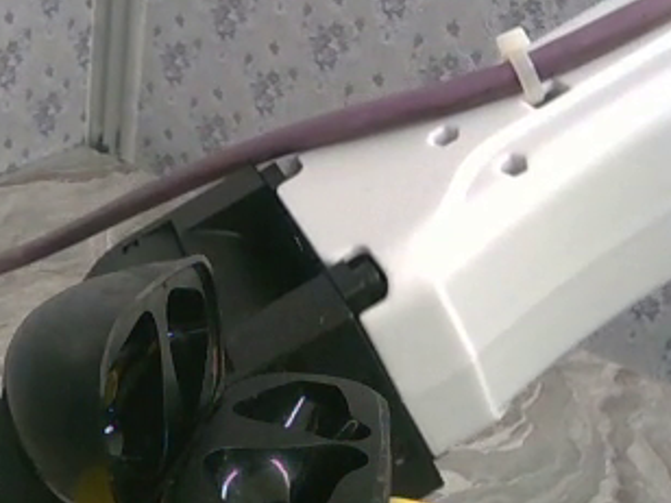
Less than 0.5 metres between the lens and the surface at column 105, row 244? no
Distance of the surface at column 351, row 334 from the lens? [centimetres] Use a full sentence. The z-distance from the camera to the surface at column 351, row 334 is 15.8 centimetres.
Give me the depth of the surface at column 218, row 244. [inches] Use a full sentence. The distance from the camera to the surface at column 218, row 244 is 6.7 inches.
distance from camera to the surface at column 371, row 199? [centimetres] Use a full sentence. The surface at column 371, row 199 appears at a camera distance of 16.9 centimetres.
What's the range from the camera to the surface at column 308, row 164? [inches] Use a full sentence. From where the picture was taken, the surface at column 308, row 164 is about 7.0 inches away.
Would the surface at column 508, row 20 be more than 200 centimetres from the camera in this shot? no
